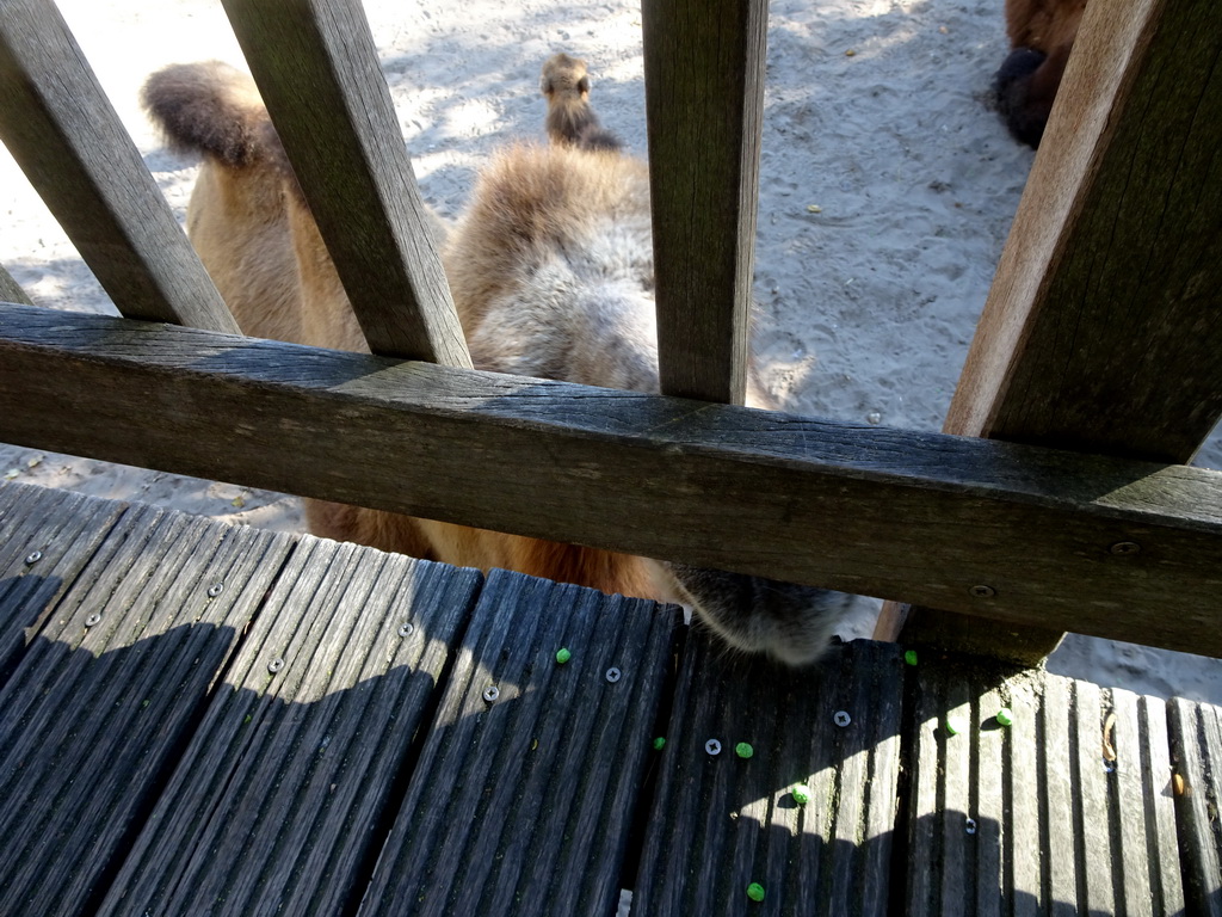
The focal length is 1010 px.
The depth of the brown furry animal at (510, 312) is 119.6 centimeters.
